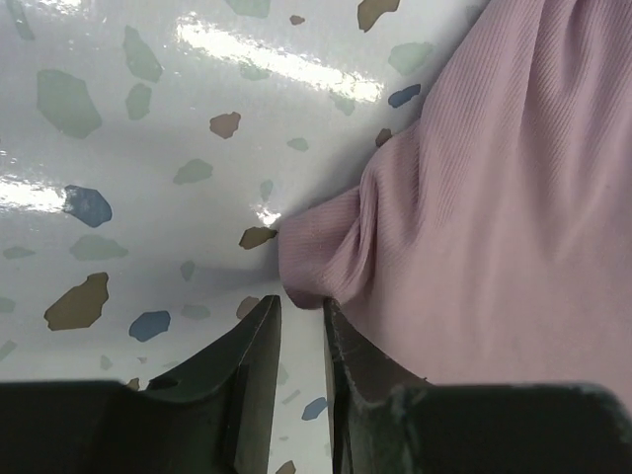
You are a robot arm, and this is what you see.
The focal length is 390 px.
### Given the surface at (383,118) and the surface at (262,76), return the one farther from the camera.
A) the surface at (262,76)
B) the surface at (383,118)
B)

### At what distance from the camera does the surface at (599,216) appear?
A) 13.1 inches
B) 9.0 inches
B)

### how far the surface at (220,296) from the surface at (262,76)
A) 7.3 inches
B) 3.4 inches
B)

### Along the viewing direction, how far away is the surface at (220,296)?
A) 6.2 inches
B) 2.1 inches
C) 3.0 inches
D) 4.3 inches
A)

